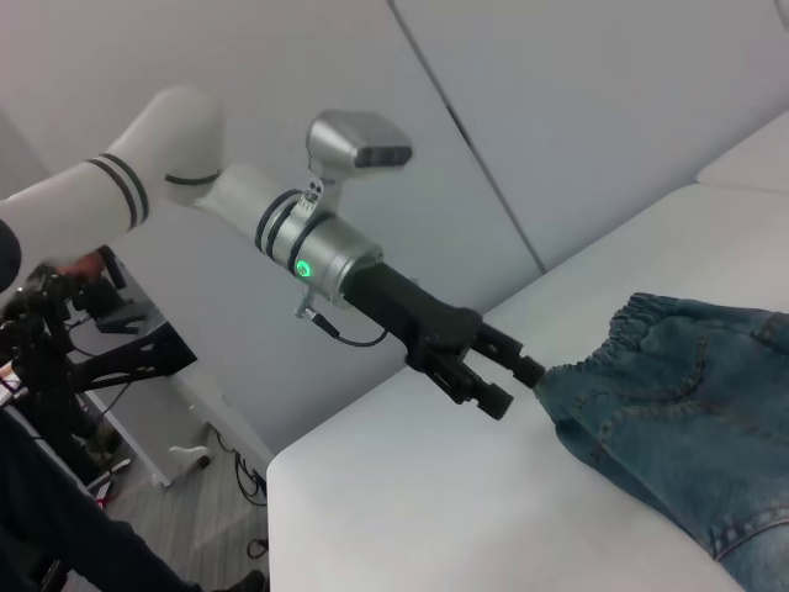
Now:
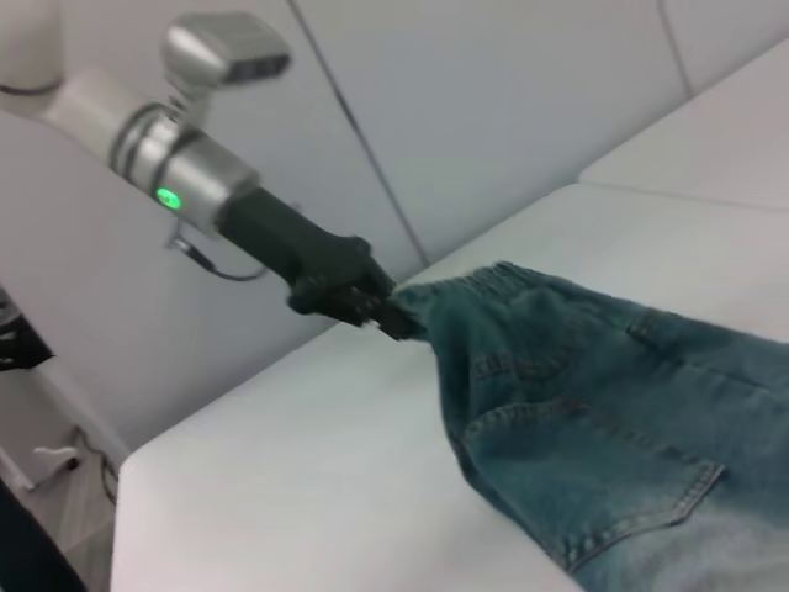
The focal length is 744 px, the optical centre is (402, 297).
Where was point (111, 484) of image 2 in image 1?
[245, 481]
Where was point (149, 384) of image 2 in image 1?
[288, 391]
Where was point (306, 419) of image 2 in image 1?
[436, 425]
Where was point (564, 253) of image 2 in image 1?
[686, 257]
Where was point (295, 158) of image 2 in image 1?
[414, 176]
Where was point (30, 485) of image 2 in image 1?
[166, 482]
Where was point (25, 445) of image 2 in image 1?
[160, 444]
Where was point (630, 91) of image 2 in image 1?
[749, 87]
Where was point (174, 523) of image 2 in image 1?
[320, 521]
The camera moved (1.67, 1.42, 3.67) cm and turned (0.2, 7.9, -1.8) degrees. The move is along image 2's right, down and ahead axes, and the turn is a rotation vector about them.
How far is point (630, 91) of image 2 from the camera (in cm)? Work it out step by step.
In image 1: (749, 87)
Lens distortion: small
Without the rotation = (749, 87) rotated by (-0.2, -7.9, 1.8) degrees = (637, 110)
Shift in y = 110 - 91 = 19 px
Pixels from centre = 110 - 297 = -187 px
Depth = (focal length * move down - pixels from centre * move ahead) / shift = (744 * 1.42 - (-187) * 3.67) / 19 = (1056.48 - (-686.29)) / 19 = 1742.77 / 19 = 91.7 cm
